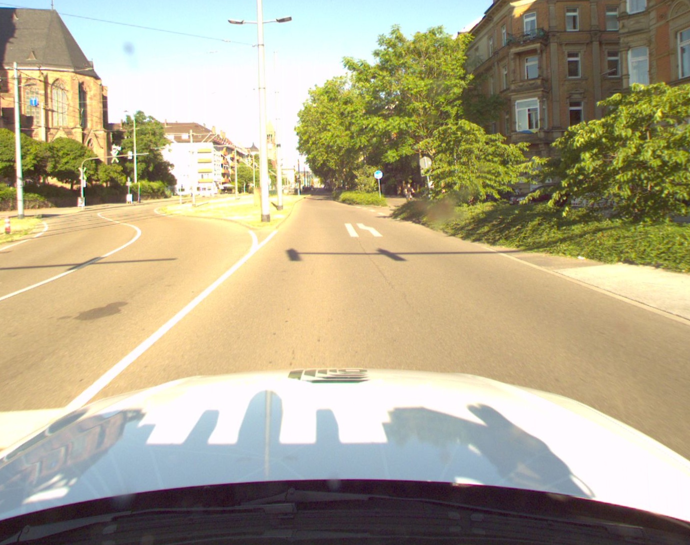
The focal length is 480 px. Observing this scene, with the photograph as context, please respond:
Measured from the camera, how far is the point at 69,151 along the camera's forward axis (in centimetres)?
5345

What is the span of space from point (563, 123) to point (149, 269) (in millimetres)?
34424

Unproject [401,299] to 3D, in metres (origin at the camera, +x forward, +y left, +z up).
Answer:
(7.05, -0.77, -0.35)

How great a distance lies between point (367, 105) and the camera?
146 feet

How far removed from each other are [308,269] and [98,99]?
3165 inches

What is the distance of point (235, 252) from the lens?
11874 mm

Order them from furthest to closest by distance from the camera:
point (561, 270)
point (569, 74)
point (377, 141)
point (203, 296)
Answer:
point (377, 141)
point (569, 74)
point (561, 270)
point (203, 296)

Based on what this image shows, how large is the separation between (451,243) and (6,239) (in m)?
16.8

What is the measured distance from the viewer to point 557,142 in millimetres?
10185

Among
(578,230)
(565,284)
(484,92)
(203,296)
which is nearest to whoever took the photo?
(203,296)

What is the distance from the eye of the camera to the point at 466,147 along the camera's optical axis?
16815mm

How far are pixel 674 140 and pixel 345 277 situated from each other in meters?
6.64

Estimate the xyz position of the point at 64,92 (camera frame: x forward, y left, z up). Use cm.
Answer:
(7008, 4405, 2750)

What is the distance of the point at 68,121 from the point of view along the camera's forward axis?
232ft

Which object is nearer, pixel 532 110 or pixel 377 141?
pixel 532 110

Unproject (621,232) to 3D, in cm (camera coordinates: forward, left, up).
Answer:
(966, -532, 82)

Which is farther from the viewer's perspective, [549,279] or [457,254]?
[457,254]

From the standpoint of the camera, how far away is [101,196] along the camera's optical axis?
63064 millimetres

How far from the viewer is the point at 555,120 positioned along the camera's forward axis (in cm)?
3544

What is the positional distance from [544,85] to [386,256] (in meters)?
29.8

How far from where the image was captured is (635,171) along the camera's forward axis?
9.68 m

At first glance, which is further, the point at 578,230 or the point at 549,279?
the point at 578,230

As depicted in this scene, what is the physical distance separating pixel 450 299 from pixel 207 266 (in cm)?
516
